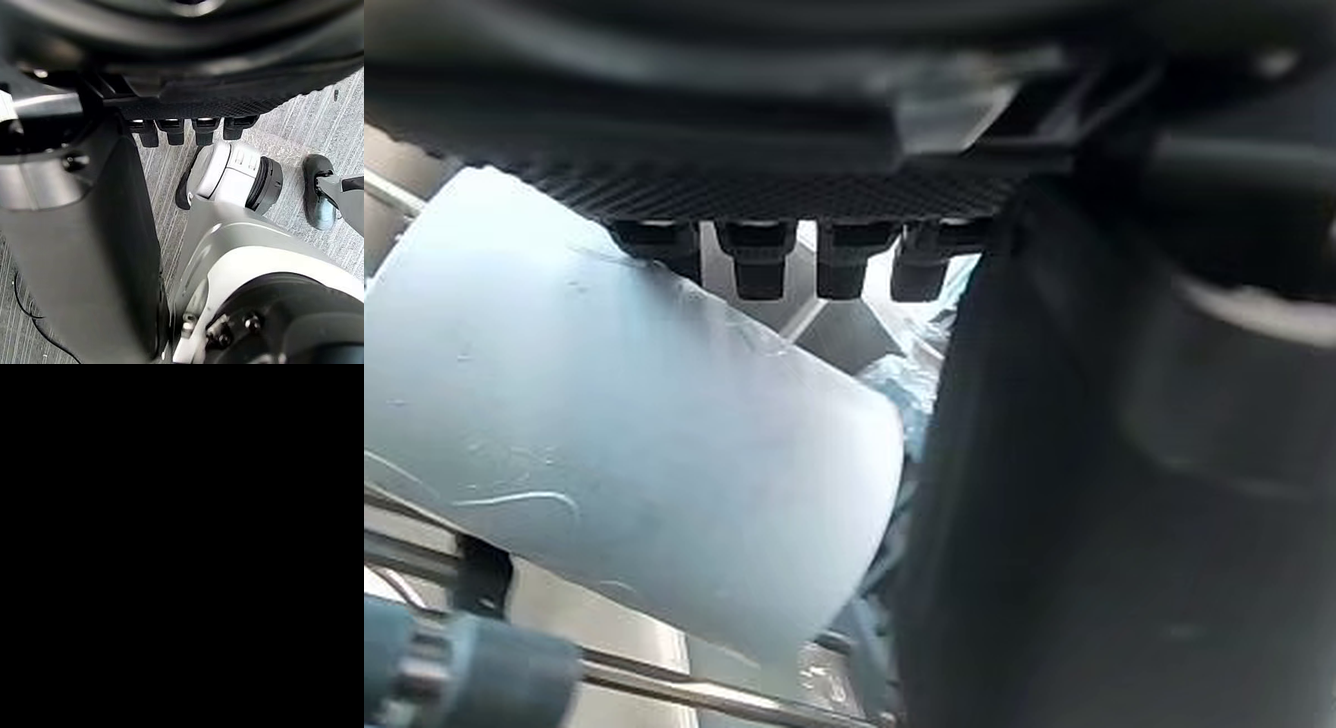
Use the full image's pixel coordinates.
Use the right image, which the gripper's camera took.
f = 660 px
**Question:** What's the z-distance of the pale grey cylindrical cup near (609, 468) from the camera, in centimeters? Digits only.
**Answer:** 11.3

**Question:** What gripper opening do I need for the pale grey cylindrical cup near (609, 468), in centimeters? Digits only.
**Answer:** 5.6

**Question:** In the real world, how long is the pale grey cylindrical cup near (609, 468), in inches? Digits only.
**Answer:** 3.9

